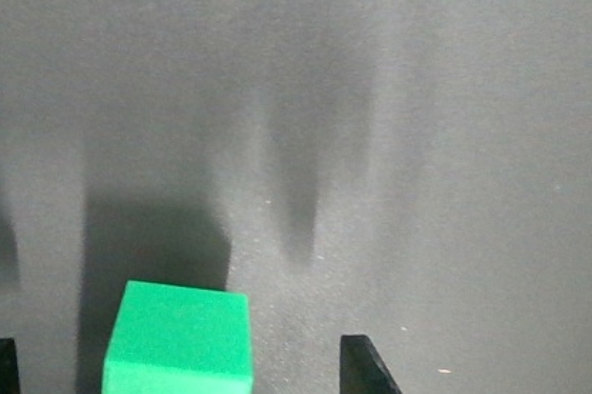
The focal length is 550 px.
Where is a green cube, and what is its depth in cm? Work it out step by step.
Location: (177, 366)
Endpoints: (104, 374), (250, 391)
Apparent span = √((250 − 104)² + (391 − 374)²) = 147 px
Actual span ≈ 3.6 cm
Distance from the camera = focal length × actual span ÷ apparent span = 550 × 3.6 ÷ 147 = 13.5 cm
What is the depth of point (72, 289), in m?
0.18
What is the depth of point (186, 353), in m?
0.14
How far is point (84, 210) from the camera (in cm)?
16.9
